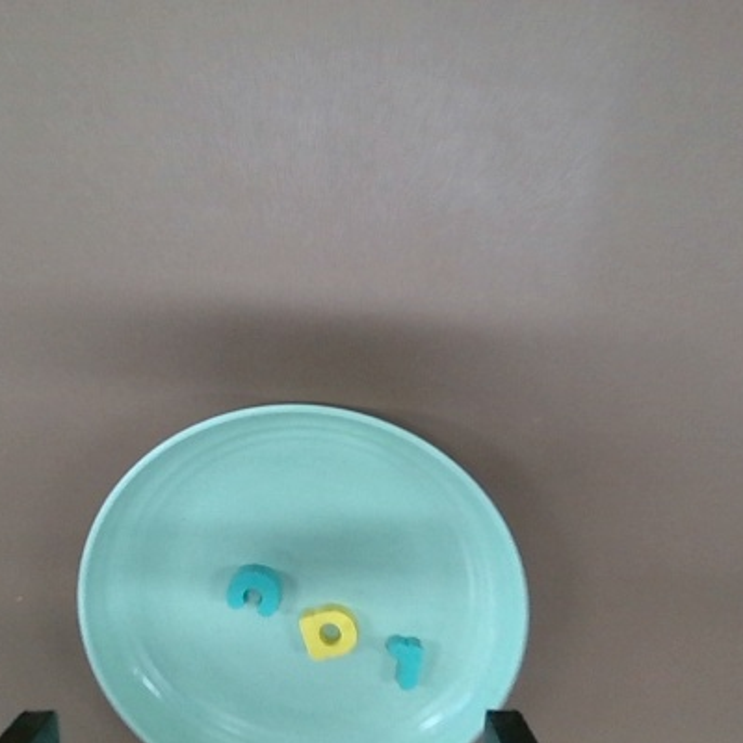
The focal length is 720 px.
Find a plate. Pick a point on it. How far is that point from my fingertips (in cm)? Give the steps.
Where the fingertips would meet: pixel (274, 726), depth ≈ 16.4 cm
Plate: pixel (370, 524), depth ≈ 32.4 cm
Ahead = object depth − fingertip depth = 32.4 − 16.4 = 16.0 cm
Right of the fingertips ≈ 3.3 cm
Down from the fingertips ≈ -3.0 cm
Straight-line distance = √(ahead² + right² + down²) = √(16.0² + 3.3² + (-3.0)²) = 16.6 cm
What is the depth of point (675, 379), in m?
0.305
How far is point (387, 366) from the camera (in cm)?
31.0
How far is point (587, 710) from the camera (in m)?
0.354
